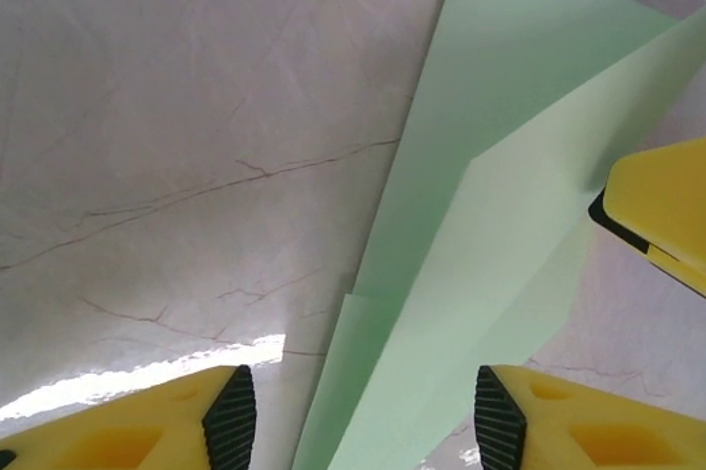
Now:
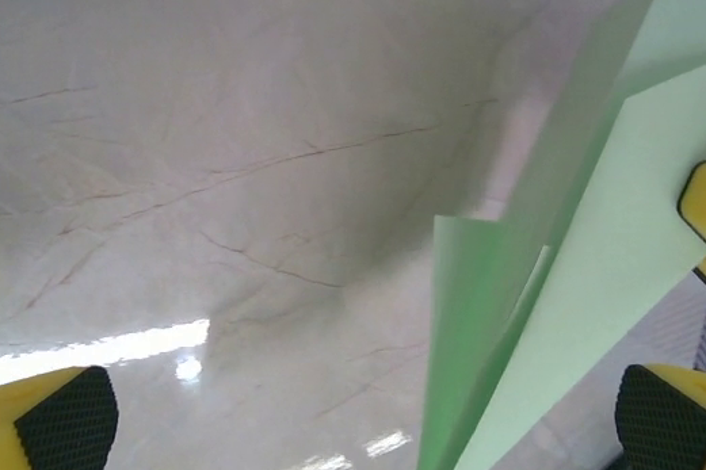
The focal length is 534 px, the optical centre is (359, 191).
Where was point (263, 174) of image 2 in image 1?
[176, 211]
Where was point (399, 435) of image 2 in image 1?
out of view
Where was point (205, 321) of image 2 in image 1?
hidden
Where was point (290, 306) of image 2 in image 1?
hidden
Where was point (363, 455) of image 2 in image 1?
out of view
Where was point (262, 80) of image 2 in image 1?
[156, 80]
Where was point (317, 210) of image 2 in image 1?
[273, 255]
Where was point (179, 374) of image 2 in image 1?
out of view
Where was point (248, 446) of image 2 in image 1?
out of view
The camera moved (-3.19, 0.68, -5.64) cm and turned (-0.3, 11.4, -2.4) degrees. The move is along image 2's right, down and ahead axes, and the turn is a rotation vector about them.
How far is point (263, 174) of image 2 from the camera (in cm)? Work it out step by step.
Same point in image 1: (176, 211)
Lens distortion: small
Corrected for the turn = (176, 211) rotated by (0.3, -11.4, 2.4) degrees = (46, 199)
Disparity in x = 46 - 263 = -217 px
Pixels from centre = 46 - 359 = -313 px
Depth = (focal length * move right - pixels from centre * move ahead) / disparity = (534 * (-3.19) - (-313) * (-5.64)) / (-217) = (-1703.46 - 1765.32) / (-217) = -3468.78 / (-217) = 16.0 cm
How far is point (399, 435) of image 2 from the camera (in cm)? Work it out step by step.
Same point in image 1: out of view, so can't triangulate
Depth: about 23.4 cm
